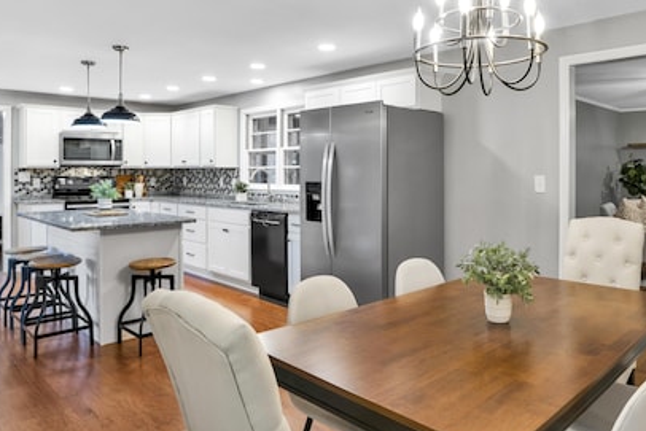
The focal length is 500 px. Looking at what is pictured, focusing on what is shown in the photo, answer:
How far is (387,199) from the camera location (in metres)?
3.71

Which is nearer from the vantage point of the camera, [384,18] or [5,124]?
[384,18]

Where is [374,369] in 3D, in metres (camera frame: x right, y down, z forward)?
(0.15, 0.42, 1.42)

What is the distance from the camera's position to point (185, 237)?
6.55 meters

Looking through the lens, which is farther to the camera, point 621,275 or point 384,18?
point 384,18

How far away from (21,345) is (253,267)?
2.00 meters

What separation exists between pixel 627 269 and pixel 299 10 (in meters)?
2.50

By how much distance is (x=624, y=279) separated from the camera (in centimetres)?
249

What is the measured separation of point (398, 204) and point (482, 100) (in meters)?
1.09

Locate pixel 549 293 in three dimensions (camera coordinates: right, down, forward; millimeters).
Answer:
(1040, 355, 2219)

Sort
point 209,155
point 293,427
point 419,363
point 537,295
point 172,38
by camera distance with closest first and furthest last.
point 419,363 < point 537,295 < point 293,427 < point 172,38 < point 209,155

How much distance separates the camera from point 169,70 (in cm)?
523

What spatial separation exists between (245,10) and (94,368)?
255 cm

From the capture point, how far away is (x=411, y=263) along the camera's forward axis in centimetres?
251

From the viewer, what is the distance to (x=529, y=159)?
141 inches

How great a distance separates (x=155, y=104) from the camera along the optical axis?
7.75 meters

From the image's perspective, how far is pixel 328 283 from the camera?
2199 mm

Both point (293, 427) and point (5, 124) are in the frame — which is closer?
point (293, 427)

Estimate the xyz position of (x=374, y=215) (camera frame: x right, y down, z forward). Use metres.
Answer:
(0.40, -0.01, 3.76)

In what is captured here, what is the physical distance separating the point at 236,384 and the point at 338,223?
3053 millimetres

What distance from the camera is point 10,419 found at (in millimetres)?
2926

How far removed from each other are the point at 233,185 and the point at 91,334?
300cm

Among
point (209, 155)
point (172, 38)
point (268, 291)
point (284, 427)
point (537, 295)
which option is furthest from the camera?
point (209, 155)
